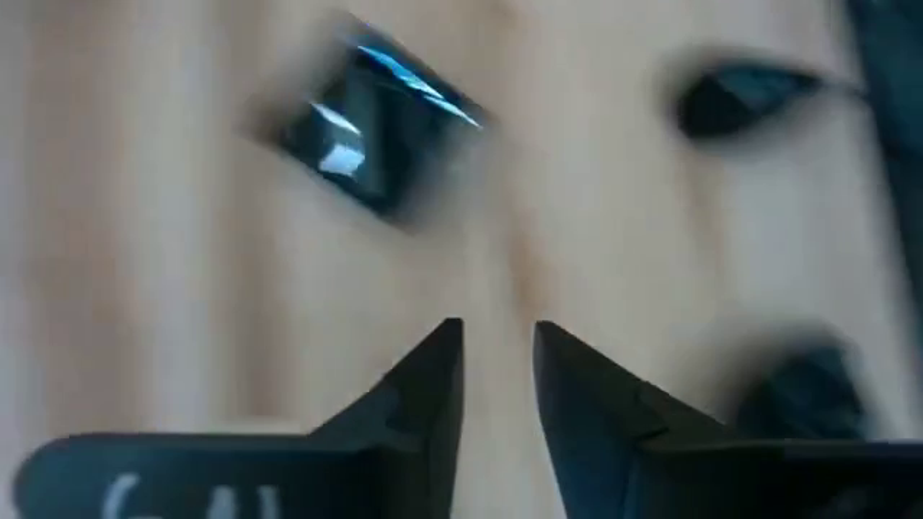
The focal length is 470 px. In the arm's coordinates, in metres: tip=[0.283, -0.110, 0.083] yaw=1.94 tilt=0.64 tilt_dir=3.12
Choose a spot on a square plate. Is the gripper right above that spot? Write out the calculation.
Square plate: at (368, 137)
Spot straight below the gripper: (436, 358)
Gap right in the picture ~ -0.031 m
Gap up in the picture ~ 0.084 m
Picture right, in the arm's axes = (cos(yaw), sin(yaw)) = (cos(1.94), sin(1.94)) = (-0.361, 0.933)
Picture up, in the arm's axes = (-sin(yaw), cos(yaw)) = (-0.933, -0.361)
Move = gap right * picture right + gap up * picture up = -0.031 * (-0.361, 0.933) + 0.084 * (-0.933, -0.361) = (-0.067, -0.059) m
New position = tip + move = (0.283, -0.110) + (-0.067, -0.059) = (0.216, -0.169) m
Distance to move = sqrt((-0.067)**2 + (-0.059)**2) = 0.089 m
Lined up (within 0.02 m)? 0.089 >= 0.02, so no
